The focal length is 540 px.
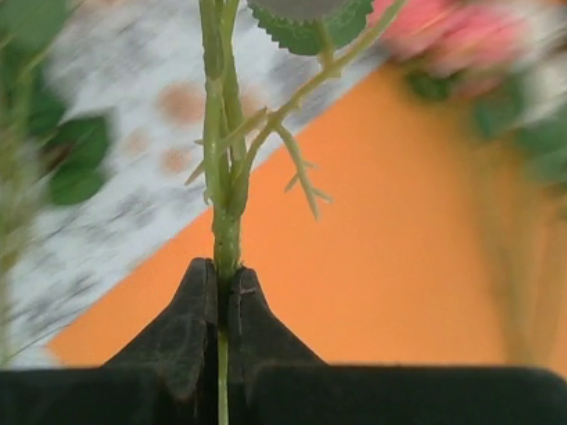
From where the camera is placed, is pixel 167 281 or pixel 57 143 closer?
pixel 57 143

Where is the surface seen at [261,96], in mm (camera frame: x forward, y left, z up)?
(381, 16, 82)

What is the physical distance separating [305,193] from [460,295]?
0.171 m

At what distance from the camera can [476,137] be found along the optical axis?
483 mm

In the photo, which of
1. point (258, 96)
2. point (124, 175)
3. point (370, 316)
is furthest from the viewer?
point (370, 316)

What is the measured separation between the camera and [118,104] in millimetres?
326

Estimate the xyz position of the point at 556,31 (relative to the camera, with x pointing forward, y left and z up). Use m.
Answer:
(0.522, -0.248, 0.166)

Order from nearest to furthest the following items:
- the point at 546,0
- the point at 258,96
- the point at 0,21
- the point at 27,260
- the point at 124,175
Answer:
the point at 0,21
the point at 27,260
the point at 124,175
the point at 258,96
the point at 546,0

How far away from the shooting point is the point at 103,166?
1.038 ft

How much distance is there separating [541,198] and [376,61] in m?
0.213

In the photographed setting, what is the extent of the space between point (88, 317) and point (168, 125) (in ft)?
0.424

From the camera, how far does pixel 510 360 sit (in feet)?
1.594

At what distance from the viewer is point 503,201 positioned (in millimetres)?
501

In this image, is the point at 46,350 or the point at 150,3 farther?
the point at 150,3

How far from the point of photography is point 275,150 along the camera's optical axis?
38.2cm

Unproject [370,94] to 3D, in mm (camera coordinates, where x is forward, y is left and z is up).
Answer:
(434, -67, 92)

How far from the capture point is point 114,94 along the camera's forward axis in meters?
0.325

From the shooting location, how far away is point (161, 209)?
13.16 inches

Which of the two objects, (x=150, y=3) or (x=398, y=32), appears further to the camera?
(x=398, y=32)

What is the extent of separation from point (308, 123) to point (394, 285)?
0.140 metres

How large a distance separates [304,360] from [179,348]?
20 mm

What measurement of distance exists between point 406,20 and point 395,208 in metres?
0.142

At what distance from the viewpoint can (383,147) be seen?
1.427ft
